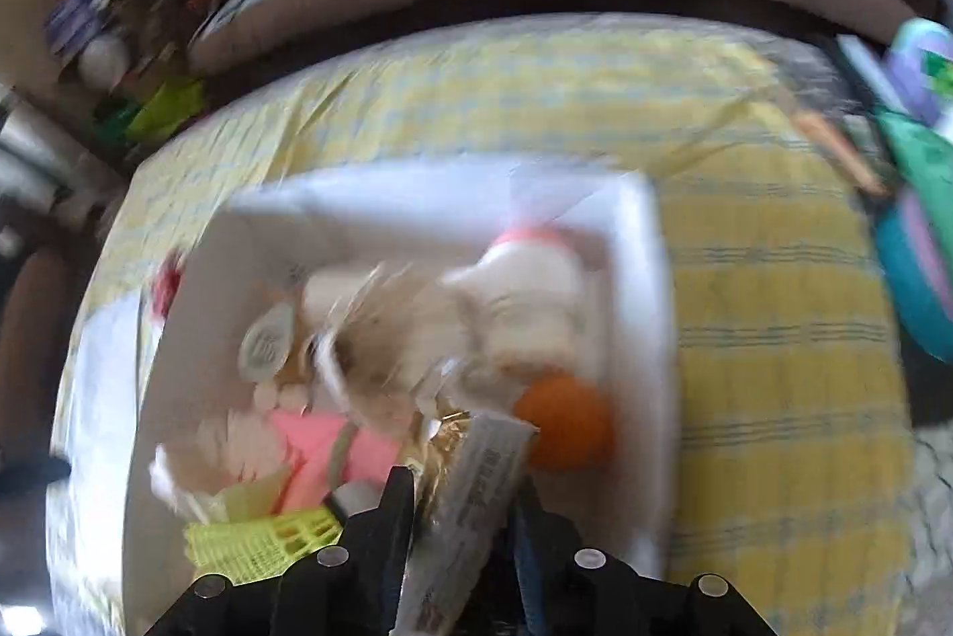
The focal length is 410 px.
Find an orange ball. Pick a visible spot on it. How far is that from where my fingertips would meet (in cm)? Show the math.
Where the fingertips would meet: at (460, 486), depth: about 12.9 cm
Orange ball: at (569, 412), depth: about 14.1 cm
Ahead = object depth - fingertip depth = 14.1 - 12.9 = 1.2 cm
Right of the fingertips: about 3.8 cm
Down from the fingertips: about -2.2 cm
Distance = sqrt(ahead^2 + right^2 + down^2) = sqrt(1.2^2 + 3.8^2 + (-2.2)^2) = 4.6 cm
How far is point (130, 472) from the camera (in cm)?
15.1
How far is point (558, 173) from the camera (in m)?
0.135
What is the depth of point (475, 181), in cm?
15.0
